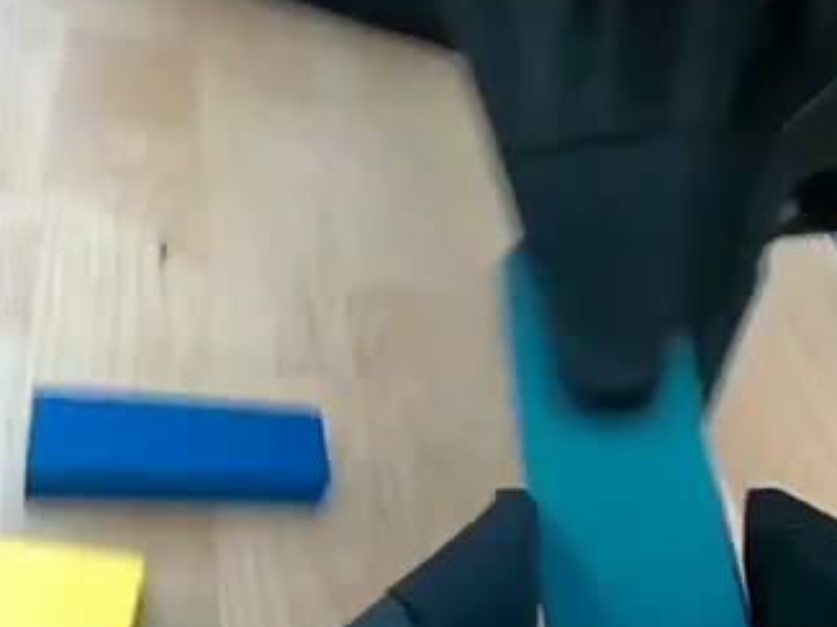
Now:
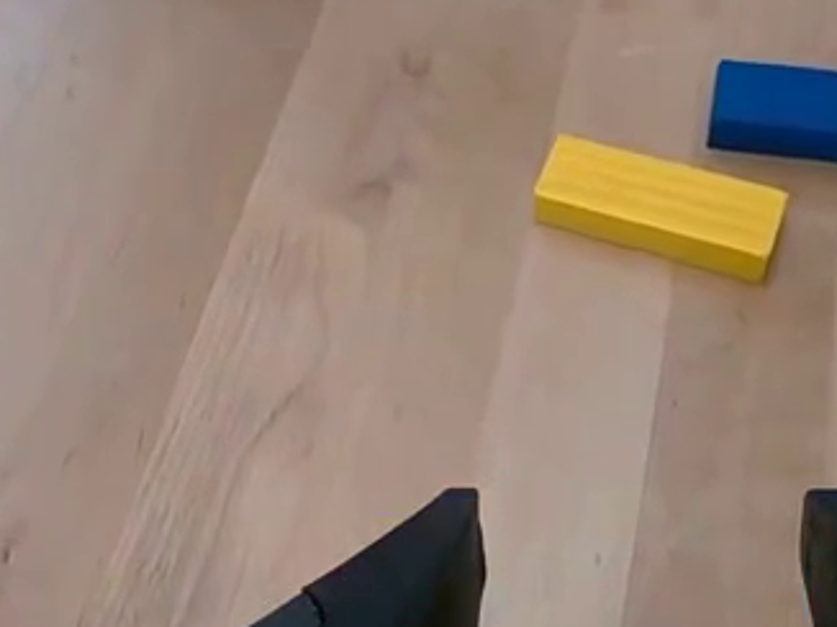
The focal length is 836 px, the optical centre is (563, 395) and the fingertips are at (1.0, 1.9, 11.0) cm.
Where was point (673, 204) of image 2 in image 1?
out of view
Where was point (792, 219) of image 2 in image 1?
[154, 588]
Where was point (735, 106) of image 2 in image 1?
[60, 453]
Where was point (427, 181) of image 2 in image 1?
out of view
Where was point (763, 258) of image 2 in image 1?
out of view
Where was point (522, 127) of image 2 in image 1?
out of view
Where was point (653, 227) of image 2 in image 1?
out of view
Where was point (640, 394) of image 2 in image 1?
out of view
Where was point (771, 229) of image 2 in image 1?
[126, 615]
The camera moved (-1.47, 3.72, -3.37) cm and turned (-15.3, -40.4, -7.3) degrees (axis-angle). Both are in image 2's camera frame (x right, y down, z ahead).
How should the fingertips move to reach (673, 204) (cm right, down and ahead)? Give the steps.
Match in image 1: out of view, so can't triangulate
Estimated depth ≈ 24.3 cm
Right of the camera = (x - centre x) * depth / focal length = (673 - 563) * 24.3 / 836 = 3.2 cm
Down from the camera = (y - centre y) * depth / focal length = (204 - 395) * 24.3 / 836 = -5.6 cm
Offset = (right, down, depth) - fingertips = (3.2, -5.6, 24.3) - (1.0, 1.9, 11.0) = (2.2, -7.5, 13.3) cm
Between the fingers? no
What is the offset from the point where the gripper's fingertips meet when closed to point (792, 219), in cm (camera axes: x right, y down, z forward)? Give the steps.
Match in image 1: (154, 588)
Lens distortion: small
Corrected for the turn = (154, 588) rotated by (15.3, 40.4, 7.3) degrees = (775, 336)
Shift in y = 336 - 219 = 117 px
Pixels from centre = 336 - 395 = -59 px
Depth = (focal length * move down - pixels from centre * move ahead) / shift = (836 * 3.72 - (-59) * (-3.37)) / 117 = (3109.92 - 198.83) / 117 = 2911.09 / 117 = 24.9 cm
Right of the camera = (x - centre x) * depth / focal length = (792 - 563) * 24.9 / 836 = 6.8 cm
Down from the camera = (y - centre y) * depth / focal length = (219 - 395) * 24.9 / 836 = -5.2 cm
Offset = (right, down, depth) - fingertips = (6.8, -5.2, 24.9) - (1.0, 1.9, 11.0) = (5.8, -7.1, 13.9) cm
Between the fingers? no
